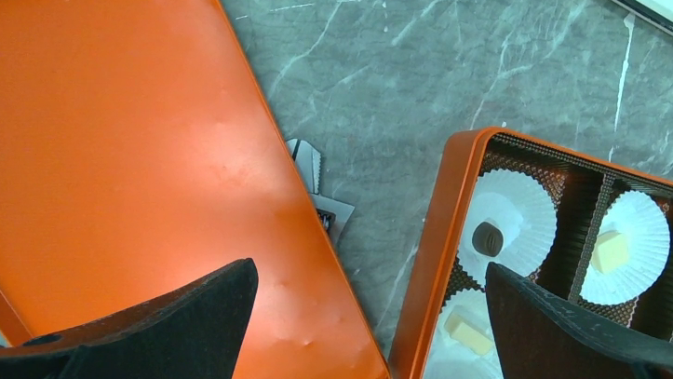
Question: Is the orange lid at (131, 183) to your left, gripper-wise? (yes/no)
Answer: Yes.

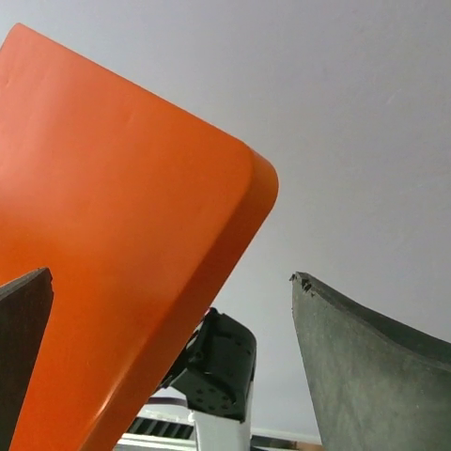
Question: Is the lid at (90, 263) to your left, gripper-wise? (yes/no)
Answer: Yes.

